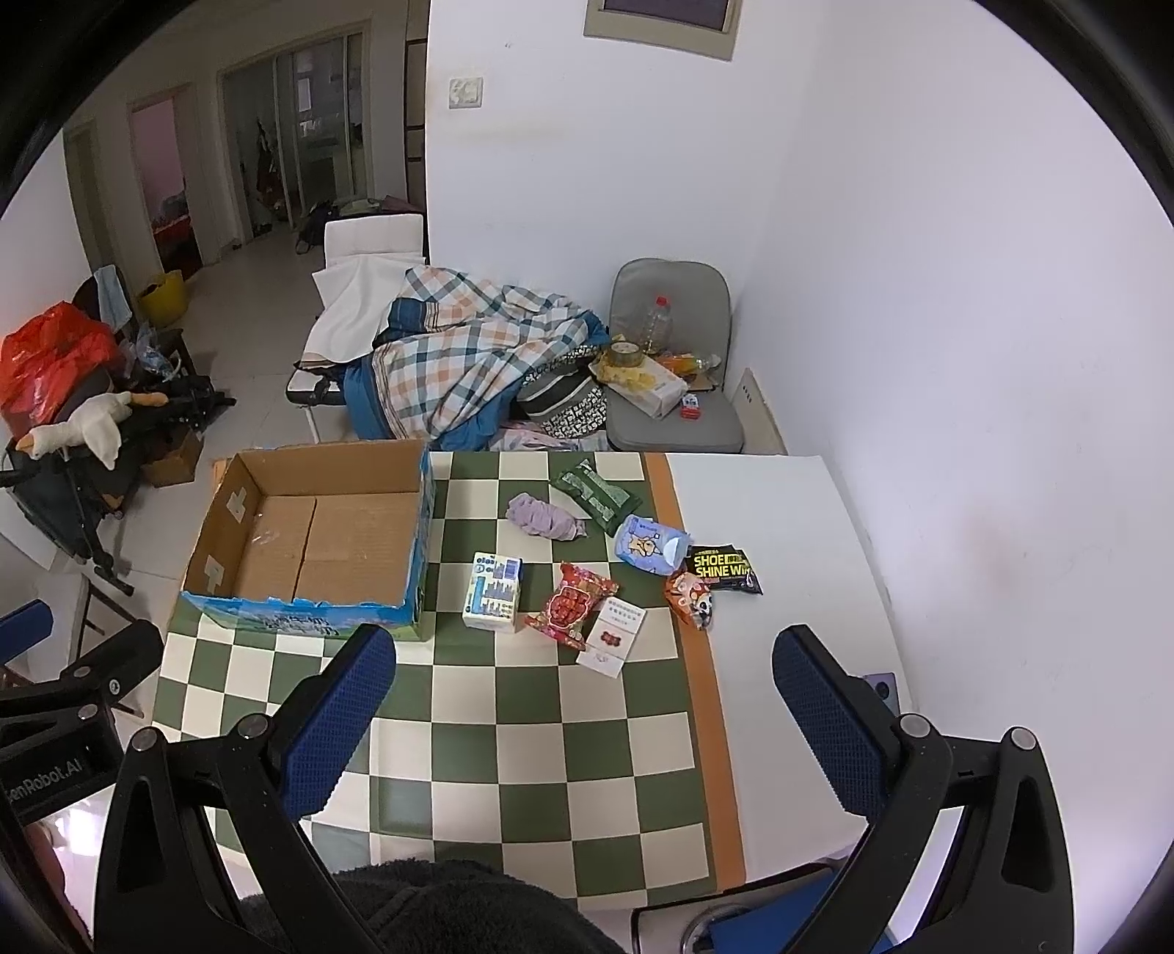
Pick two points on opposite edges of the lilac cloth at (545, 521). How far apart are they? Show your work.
Real span ≈ 11.4 cm
Opposite edges: (508, 505), (579, 536)
Span in pixels = sqrt((579 - 508)^2 + (536 - 505)^2) = 77 px
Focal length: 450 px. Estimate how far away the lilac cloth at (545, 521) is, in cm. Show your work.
Distance = focal length * real span / span in pixels = 450 * 11.4 / 77 = 66.6 cm
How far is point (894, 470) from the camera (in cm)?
68.1
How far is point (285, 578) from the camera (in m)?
0.565
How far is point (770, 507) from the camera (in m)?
0.756
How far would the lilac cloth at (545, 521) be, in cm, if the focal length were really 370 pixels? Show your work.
Distance = focal length * real span / span in pixels = 370 * 11.4 / 77 = 54.8 cm
